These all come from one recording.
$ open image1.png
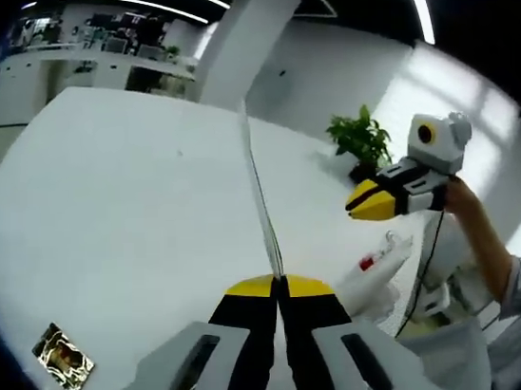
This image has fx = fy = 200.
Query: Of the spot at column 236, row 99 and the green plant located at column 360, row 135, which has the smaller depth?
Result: The green plant located at column 360, row 135 is nearer.
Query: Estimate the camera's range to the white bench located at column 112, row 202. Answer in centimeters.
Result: Close to 25.1cm.
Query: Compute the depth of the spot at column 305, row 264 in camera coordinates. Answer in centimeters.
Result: About 34.0cm.
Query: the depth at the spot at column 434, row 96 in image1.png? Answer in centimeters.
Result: It's about 150.6cm away.
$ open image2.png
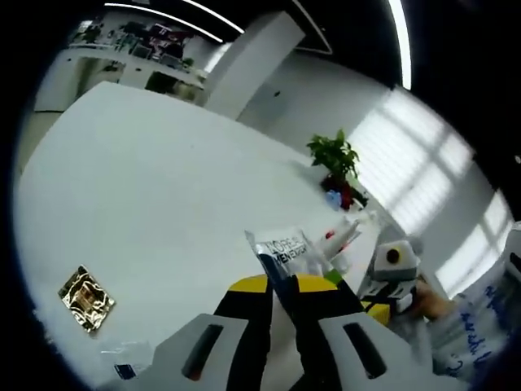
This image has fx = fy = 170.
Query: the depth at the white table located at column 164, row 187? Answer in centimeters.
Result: 27.4cm.
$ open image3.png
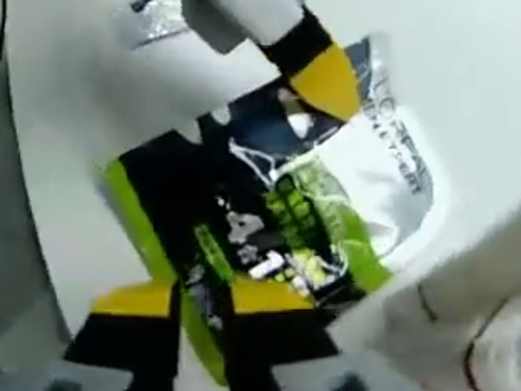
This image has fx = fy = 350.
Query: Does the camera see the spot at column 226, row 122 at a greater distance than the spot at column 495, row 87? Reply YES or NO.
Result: NO
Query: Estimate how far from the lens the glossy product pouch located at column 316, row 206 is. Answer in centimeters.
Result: Somewhere near 17.4cm.
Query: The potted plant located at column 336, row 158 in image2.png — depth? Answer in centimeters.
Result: Approximately 95.8cm.
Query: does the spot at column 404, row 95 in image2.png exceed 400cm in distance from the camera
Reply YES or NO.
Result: NO
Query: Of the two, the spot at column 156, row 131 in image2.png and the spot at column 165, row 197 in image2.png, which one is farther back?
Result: The spot at column 156, row 131 in image2.png is more distant.
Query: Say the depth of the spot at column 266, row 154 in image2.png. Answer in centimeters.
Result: I'd say 88.2cm.
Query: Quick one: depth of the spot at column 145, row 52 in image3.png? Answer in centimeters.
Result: About 21.1cm from the camera.
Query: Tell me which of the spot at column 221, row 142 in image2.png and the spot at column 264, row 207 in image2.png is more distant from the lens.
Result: The spot at column 221, row 142 in image2.png is deeper.
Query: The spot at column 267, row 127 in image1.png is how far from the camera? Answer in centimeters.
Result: About 111.9cm from the camera.
